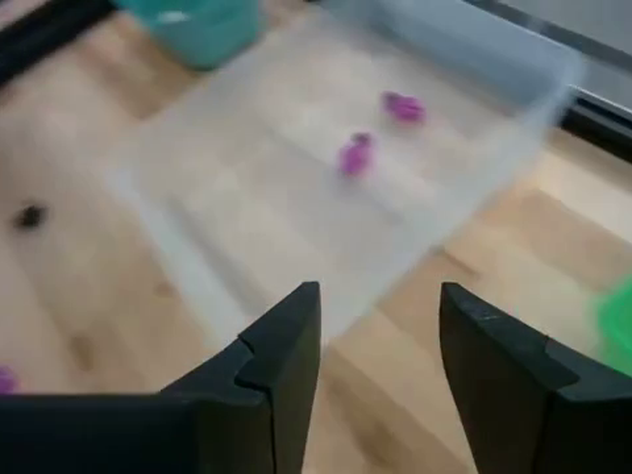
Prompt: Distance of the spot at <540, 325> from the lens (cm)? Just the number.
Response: 22.9

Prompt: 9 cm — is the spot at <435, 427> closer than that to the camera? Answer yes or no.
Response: No

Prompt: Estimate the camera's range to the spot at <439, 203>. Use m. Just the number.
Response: 0.283

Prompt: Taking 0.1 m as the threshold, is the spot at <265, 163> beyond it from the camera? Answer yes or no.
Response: Yes

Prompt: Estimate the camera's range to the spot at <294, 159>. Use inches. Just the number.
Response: 13.1

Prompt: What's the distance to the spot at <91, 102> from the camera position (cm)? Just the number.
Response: 44.0

